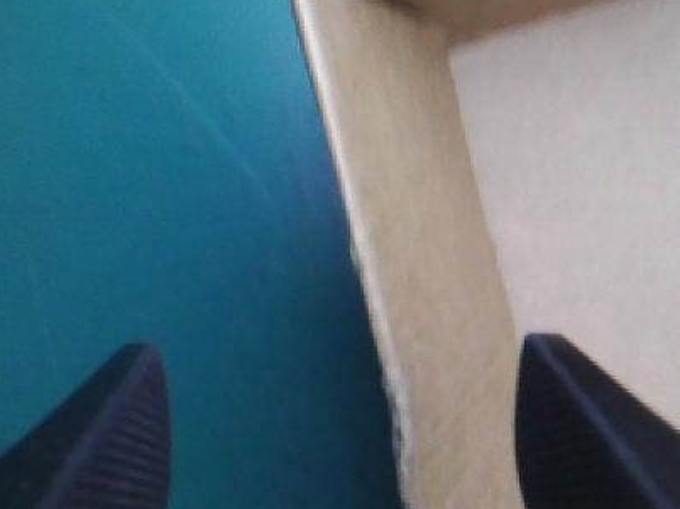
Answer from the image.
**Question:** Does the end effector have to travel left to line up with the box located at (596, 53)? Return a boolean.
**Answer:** false

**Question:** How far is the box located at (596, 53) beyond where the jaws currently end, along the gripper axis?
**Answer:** 13.5 cm.

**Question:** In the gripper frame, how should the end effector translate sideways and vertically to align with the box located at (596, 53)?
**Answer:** Right: 7.4 cm / up: 2.1 cm.

